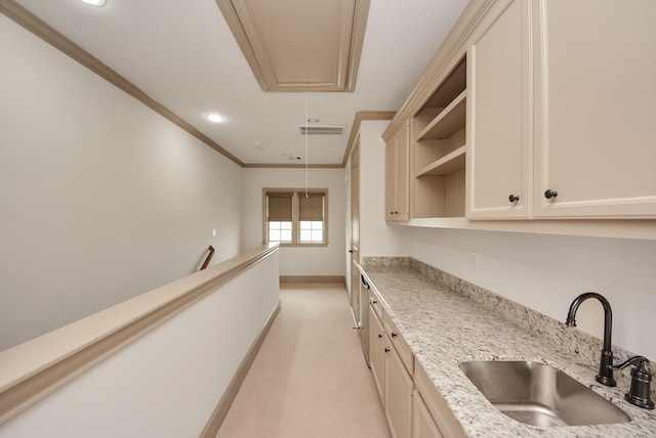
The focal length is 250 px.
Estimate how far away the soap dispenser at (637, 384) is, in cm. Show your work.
Opposite edges: (631, 357), (652, 409)
Physical size ≈ 17.5 cm
Apparent size = √((652 − 631)² + (409 − 357)²) = 56 px
Depth = focal length × physical size / apparent size = 250 × 17.5 / 56 = 78.1 cm
